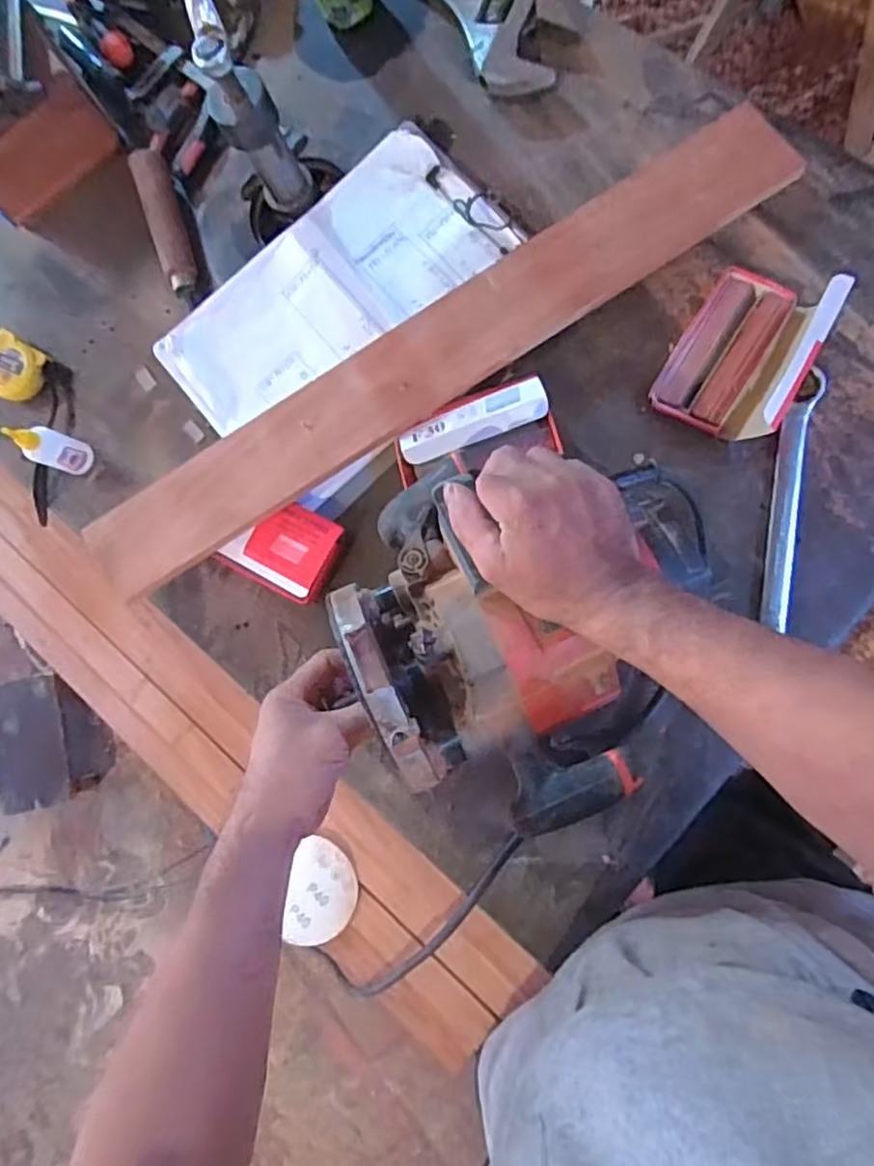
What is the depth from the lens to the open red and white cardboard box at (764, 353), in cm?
51.3
